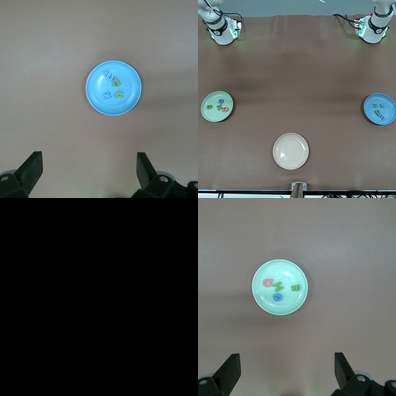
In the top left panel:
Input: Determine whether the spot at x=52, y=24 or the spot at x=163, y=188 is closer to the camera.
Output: spot at x=163, y=188
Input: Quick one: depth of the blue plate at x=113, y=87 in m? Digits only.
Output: 0.597
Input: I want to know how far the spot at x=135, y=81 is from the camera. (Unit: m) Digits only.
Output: 0.579
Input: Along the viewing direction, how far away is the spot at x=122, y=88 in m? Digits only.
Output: 0.596
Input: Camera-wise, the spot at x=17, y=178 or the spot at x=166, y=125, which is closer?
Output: spot at x=17, y=178
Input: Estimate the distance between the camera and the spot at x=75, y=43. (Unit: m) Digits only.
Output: 0.577
